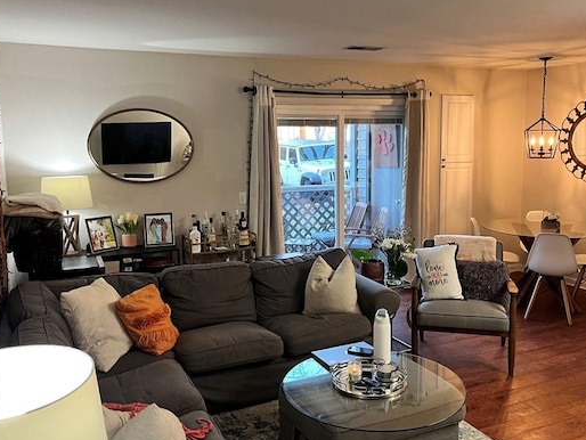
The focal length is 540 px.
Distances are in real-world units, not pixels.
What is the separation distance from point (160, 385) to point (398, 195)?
13.9 ft

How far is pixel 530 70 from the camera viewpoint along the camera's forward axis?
21.5 ft

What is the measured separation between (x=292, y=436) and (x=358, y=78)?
163 inches

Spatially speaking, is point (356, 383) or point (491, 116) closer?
point (356, 383)

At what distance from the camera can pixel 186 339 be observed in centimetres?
342

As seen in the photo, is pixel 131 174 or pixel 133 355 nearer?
pixel 133 355

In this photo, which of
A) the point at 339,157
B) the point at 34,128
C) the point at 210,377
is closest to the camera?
the point at 210,377

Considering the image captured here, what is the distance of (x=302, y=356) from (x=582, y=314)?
10.6 feet

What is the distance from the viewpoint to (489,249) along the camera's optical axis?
14.6ft

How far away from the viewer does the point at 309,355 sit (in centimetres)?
355

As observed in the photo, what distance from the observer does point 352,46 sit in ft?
15.3

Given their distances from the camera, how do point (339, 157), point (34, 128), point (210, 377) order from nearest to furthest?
point (210, 377), point (34, 128), point (339, 157)

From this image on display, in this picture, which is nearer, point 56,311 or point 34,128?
point 56,311

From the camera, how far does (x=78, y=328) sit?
10.4 ft

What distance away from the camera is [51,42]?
4.47 meters

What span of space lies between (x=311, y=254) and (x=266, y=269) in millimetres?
444

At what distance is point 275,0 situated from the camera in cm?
308

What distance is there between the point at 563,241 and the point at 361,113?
8.13 feet

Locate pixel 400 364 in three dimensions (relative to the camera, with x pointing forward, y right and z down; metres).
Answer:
(3.08, 0.61, 0.82)

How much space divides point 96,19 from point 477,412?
353cm

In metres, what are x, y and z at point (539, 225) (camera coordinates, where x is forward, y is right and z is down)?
(5.82, 2.69, 0.06)

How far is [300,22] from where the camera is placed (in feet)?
12.0

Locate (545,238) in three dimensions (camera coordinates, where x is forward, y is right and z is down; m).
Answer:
(4.96, 2.34, 0.17)
